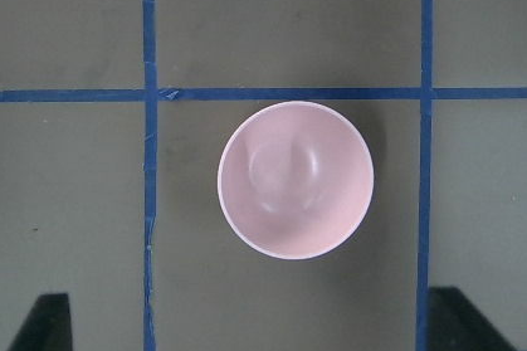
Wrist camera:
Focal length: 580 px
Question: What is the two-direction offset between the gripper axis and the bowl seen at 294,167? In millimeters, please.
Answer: right by 63, down by 38

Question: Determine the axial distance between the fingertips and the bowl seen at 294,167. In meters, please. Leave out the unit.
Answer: 0.325

